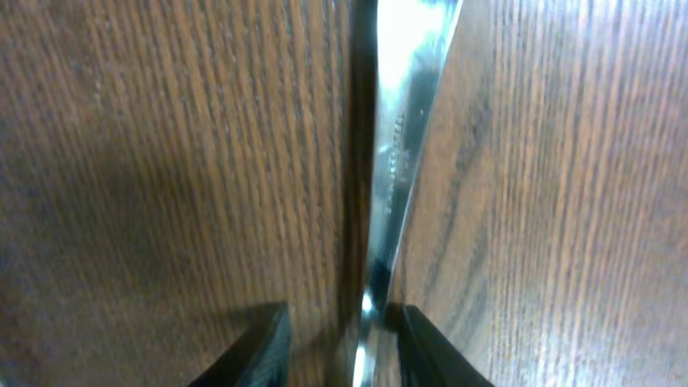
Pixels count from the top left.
How far does the thin metal utensil sit to either side of the jaws? Answer in mm. A rough figure will do. Reply in plain English. -> 16 mm right to line up with the thin metal utensil.
How far is the thin metal utensil in front of your fingers, counting only the gripper's forward direction? Answer in mm. A rough figure will do. Tell me briefly. -> Around 9 mm to go.
vertical offset of the thin metal utensil from the tool axis in the end effector's frame? Answer in mm. A rough figure will do. Answer in a sentence. -> Shift 73 mm up to line up.
